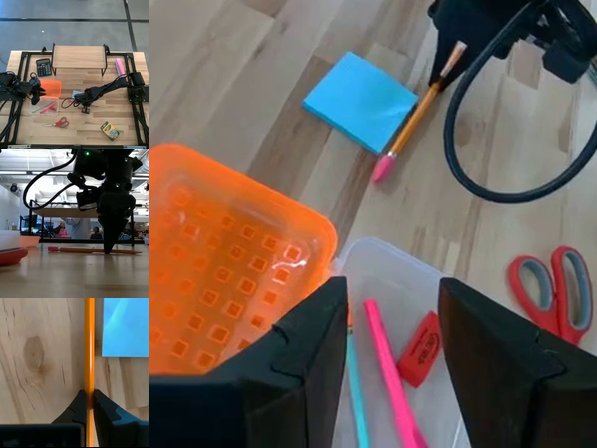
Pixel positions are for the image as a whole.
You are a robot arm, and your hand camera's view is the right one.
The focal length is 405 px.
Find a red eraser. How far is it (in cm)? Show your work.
Location: (422, 348)
Edge pixels: (409, 341), (436, 356)
Apparent size = sqrt((436 - 409)**2 + (356 - 341)**2) = 31 px
Physical size ~ 2.2 cm
Depth = focal length * physical size / apparent size = 405 * 2.2 / 31 = 28.7 cm
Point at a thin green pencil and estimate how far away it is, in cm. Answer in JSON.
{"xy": [354, 398], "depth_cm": 26.0}
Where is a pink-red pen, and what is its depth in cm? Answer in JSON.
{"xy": [391, 372], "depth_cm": 26.6}
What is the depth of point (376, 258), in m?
0.288
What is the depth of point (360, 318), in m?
0.283
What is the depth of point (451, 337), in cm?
9.4
